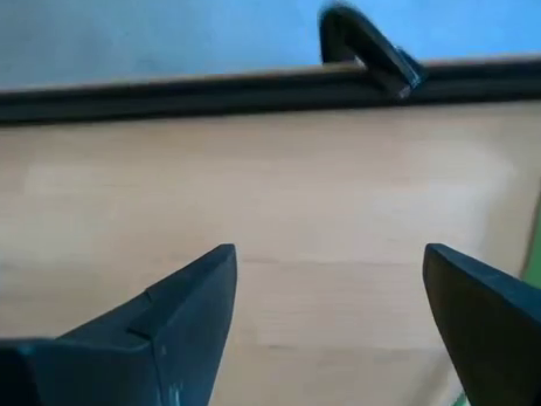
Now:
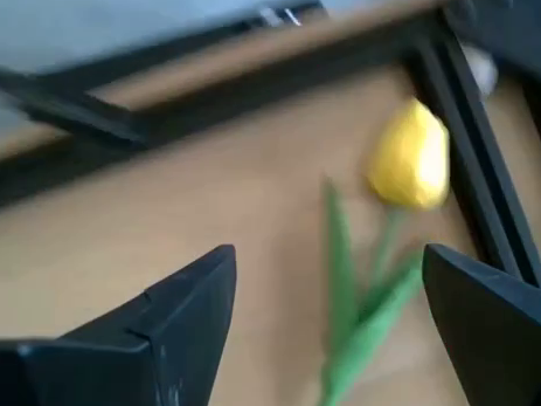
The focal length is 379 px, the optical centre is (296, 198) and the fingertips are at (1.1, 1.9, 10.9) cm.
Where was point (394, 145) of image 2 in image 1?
out of view
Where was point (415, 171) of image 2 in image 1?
out of view
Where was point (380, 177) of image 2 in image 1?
out of view
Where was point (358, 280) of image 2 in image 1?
out of view
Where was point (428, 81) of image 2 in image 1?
out of view
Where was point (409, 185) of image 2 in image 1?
out of view
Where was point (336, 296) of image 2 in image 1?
[537, 262]
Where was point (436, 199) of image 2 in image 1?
out of view
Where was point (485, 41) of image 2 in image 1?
out of view
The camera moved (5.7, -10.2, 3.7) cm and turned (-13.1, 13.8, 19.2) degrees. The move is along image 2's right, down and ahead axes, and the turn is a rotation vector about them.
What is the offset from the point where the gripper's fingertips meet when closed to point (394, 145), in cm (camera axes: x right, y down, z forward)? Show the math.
Same point in image 1: out of view, so can't triangulate
Depth by eye: about 19.2 cm
Right of the camera = (x - centre x) * depth / focal length = (394 - 296) * 19.2 / 379 = 5.0 cm
Down from the camera = (y - centre y) * depth / focal length = (145 - 198) * 19.2 / 379 = -2.7 cm
From the fingertips = (right, down, depth) - fingertips = (5.0, -2.7, 19.2) - (1.1, 1.9, 10.9) = (3.9, -4.6, 8.3) cm
If I closed now, would that point be between the fingertips? no
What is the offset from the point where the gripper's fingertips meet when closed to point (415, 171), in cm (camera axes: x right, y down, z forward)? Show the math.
Same point in image 1: out of view, so can't triangulate
Depth by eye: about 18.6 cm
Right of the camera = (x - centre x) * depth / focal length = (415 - 296) * 18.6 / 379 = 5.8 cm
Down from the camera = (y - centre y) * depth / focal length = (171 - 198) * 18.6 / 379 = -1.3 cm
From the fingertips = (right, down, depth) - fingertips = (5.8, -1.3, 18.6) - (1.1, 1.9, 10.9) = (4.7, -3.2, 7.7) cm
If I closed now, would that point be between the fingertips? no
